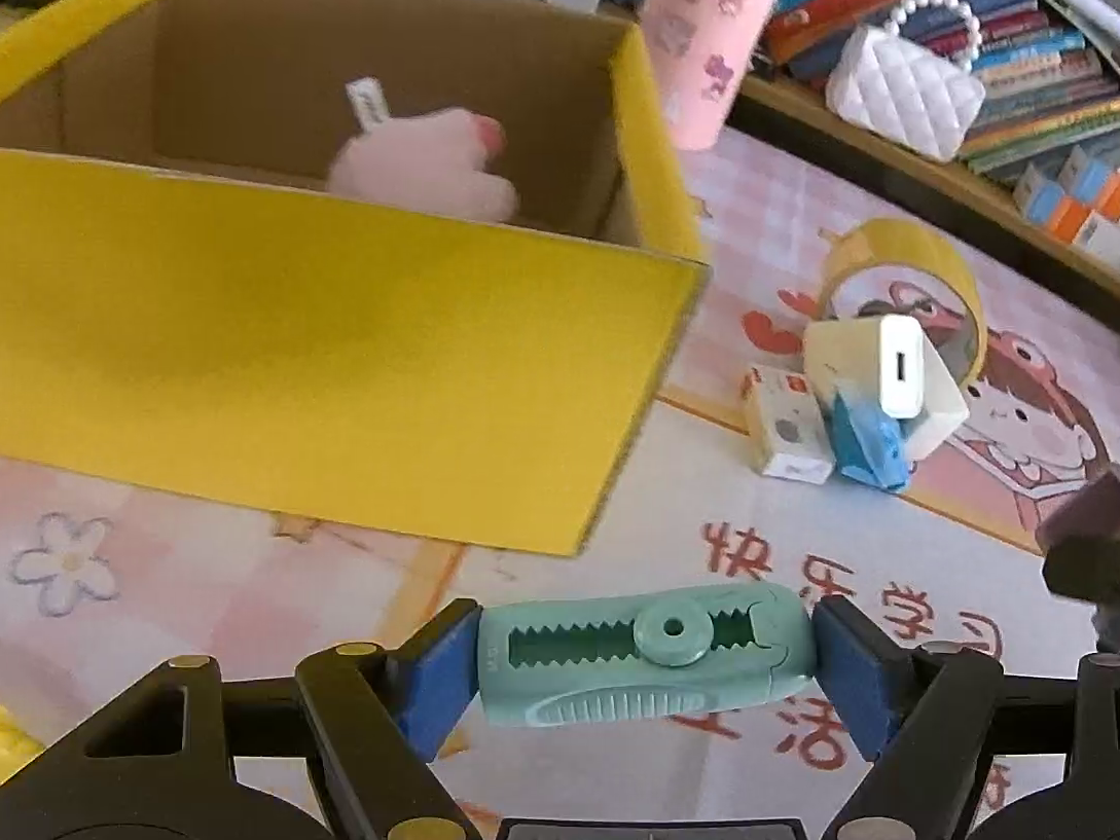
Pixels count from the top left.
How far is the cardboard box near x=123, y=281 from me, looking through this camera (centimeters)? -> approximately 15.4 cm
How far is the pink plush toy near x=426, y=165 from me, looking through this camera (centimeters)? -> approximately 26.4 cm
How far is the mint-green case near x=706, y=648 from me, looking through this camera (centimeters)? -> approximately 12.9 cm
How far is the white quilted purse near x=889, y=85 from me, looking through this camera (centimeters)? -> approximately 57.4 cm
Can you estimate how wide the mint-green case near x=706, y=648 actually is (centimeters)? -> approximately 2.2 cm
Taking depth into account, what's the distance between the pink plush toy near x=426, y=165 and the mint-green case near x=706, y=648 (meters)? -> approximately 0.213 m
